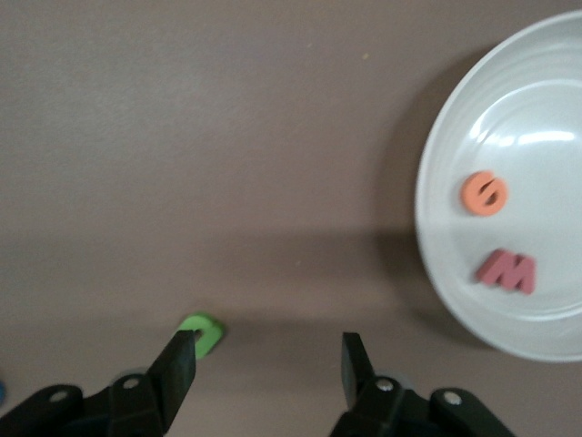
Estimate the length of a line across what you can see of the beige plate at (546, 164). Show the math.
Physical size: about 17.5 cm
Edges: (498, 45), (498, 348)
Size in the image = 348 - 45 = 303 px
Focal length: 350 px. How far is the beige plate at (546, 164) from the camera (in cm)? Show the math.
Depth = focal length * physical size / size in the image = 350 * 17.5 / 303 = 20.2 cm
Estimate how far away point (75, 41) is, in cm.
19.7
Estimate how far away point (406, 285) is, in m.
0.23
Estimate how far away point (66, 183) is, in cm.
20.6
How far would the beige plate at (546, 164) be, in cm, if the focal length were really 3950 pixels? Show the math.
Depth = focal length * physical size / size in the image = 3950 * 17.5 / 303 = 228.1 cm
